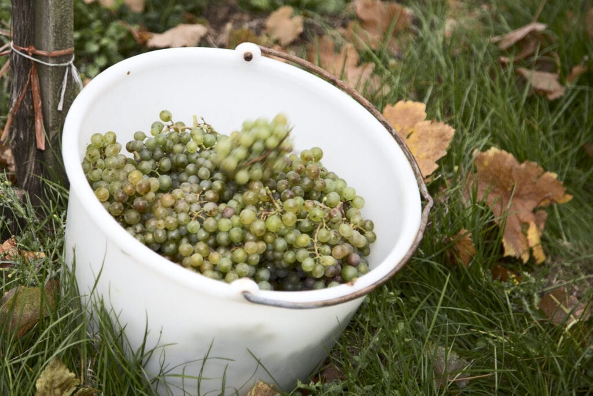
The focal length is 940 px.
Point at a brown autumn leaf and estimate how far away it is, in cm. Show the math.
Location: (518, 199)
Opposite edges: (494, 147), (544, 260)
Size in the image = sqrt((544 - 494)**2 + (260 - 147)**2) = 124 px
True size ~ 12.5 cm
Distance = focal length * true size / size in the image = 940 * 12.5 / 124 = 94.8 cm
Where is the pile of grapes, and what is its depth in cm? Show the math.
Location: (233, 203)
Opposite edges: (84, 157), (369, 246)
Size in the image = sqrt((369 - 84)**2 + (246 - 157)**2) = 299 px
True size ~ 23.9 cm
Distance = focal length * true size / size in the image = 940 * 23.9 / 299 = 75.1 cm
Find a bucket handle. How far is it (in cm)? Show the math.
Location: (402, 146)
Opposite edges: (337, 77), (362, 296)
Size in the image = sqrt((362 - 337)**2 + (296 - 77)**2) = 220 px
True size ~ 18.3 cm
Distance = focal length * true size / size in the image = 940 * 18.3 / 220 = 78.2 cm
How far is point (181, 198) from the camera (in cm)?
74.0
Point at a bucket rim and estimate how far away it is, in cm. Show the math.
Location: (204, 280)
Opposite edges: (68, 114), (409, 256)
Size in the image = sqrt((409 - 68)**2 + (256 - 114)**2) = 369 px
True size ~ 27.4 cm
Distance = focal length * true size / size in the image = 940 * 27.4 / 369 = 69.8 cm
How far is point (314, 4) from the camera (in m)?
1.192
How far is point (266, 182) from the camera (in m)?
0.777
